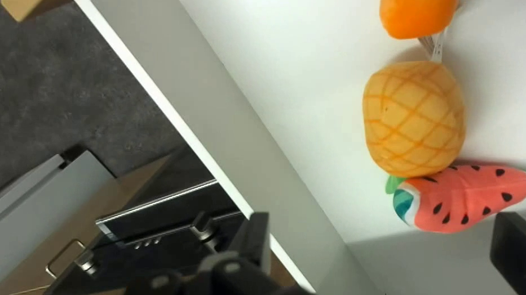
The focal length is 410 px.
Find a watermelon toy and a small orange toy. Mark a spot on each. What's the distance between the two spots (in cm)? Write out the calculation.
Watermelon toy: at (472, 199), depth ≈ 34.8 cm
Small orange toy: at (419, 1), depth ≈ 26.9 cm
Difference across the image ≈ 14.9 cm
Depth difference = 34.8 - 26.9 = 7.9 cm
Straight-line distance = √(difference across the image² + depth difference²) = √(14.9² + 7.9²) = 16.9 cm
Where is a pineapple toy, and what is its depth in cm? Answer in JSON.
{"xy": [412, 118], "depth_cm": 29.2}
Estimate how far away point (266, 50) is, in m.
0.383
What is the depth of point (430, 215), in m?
0.340
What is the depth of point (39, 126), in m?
1.745
